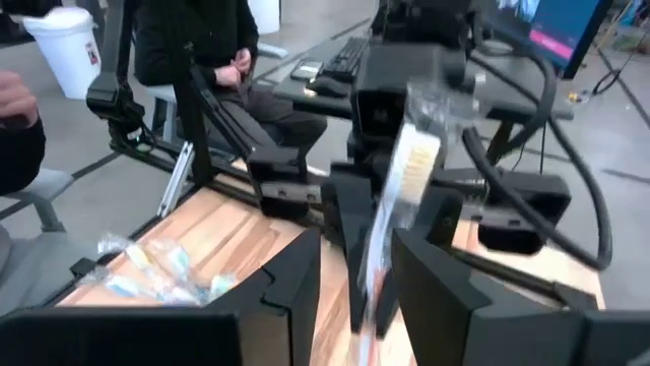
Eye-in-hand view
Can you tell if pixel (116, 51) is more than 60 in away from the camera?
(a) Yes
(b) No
b
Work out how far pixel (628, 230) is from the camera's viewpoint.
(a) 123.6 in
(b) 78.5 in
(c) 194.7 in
b
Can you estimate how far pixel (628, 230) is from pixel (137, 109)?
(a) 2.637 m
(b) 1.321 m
a
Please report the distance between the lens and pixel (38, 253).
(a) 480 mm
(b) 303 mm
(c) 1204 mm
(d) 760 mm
d
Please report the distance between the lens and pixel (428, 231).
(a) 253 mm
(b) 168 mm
b
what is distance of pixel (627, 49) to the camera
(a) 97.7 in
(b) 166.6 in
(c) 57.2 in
b
